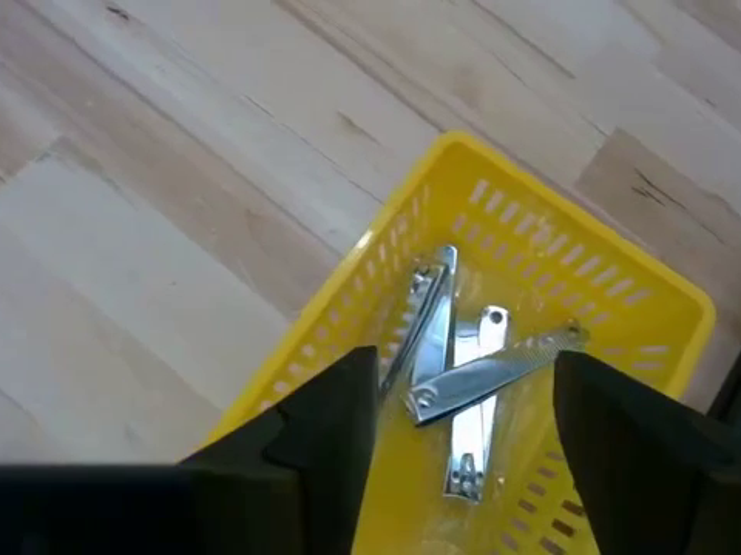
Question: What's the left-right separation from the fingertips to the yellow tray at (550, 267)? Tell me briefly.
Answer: Something like 1.6 in to the right.

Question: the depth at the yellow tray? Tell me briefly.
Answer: Roughly 7.7 in.

